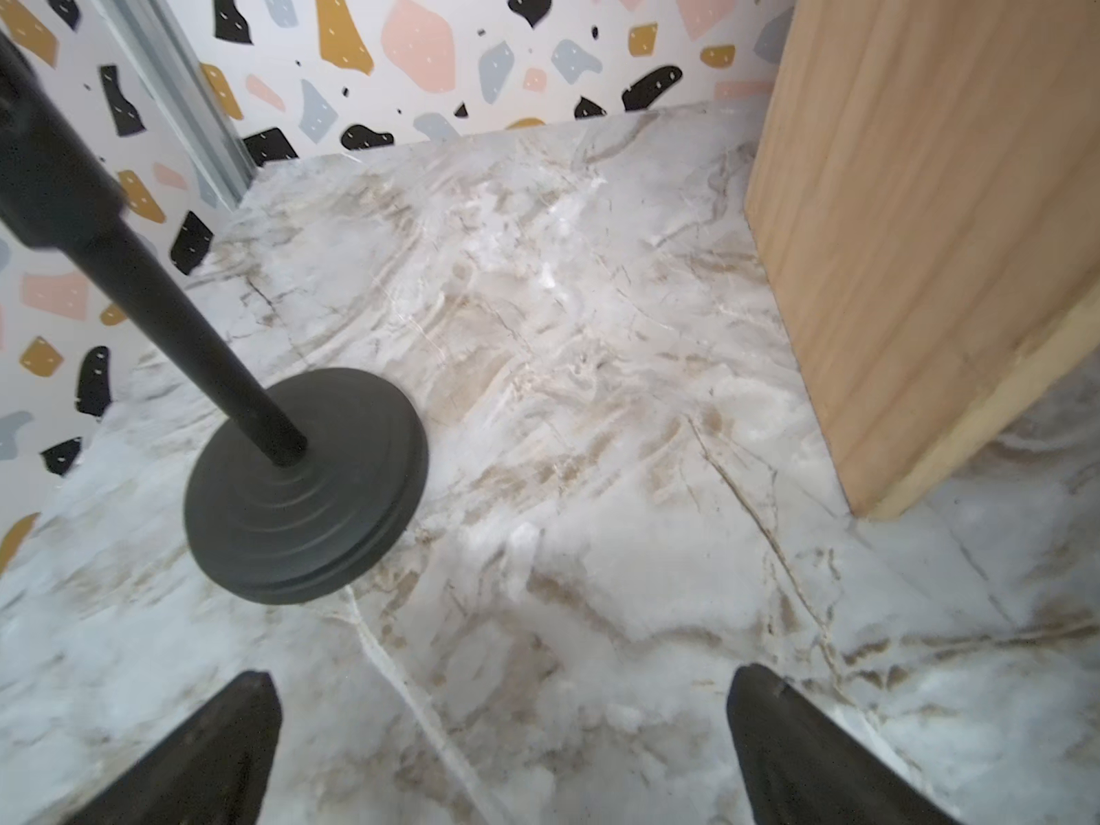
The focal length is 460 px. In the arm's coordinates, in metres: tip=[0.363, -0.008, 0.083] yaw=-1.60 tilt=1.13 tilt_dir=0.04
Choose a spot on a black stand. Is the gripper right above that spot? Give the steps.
Black stand: at (308, 487)
Spot straight below the gripper: (537, 737)
Gap right in the image ≈ -0.096 m
Gap up in the image ≈ 0.086 m
Image right, in the arm's axes = (cos(yaw), sin(yaw)) = (cos(-1.60), sin(-1.60)) = (-0.029, -1.000)
Image up, in the arm's axes = (-sin(yaw), cos(yaw)) = (1.000, -0.029)
Move = gap right × image right + gap up × image up = -0.096 × (-0.029, -1.000) + 0.086 × (1.000, -0.029) = (0.089, 0.094) m
New position = tip + move = (0.363, -0.008) + (0.089, 0.094) = (0.452, 0.086) m
Distance to move = √(0.089² + 0.094²) = 0.129 m
Lined up (within 0.02 m)? 0.129 ≥ 0.02, so no
